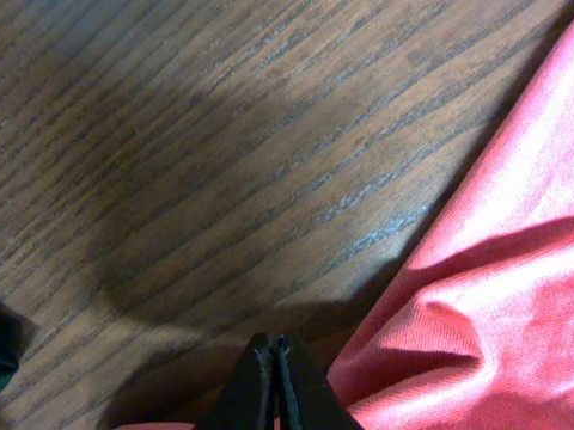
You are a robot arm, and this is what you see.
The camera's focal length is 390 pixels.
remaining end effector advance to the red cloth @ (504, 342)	1.9 centimeters.
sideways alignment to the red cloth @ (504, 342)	7.1 centimeters to the right.
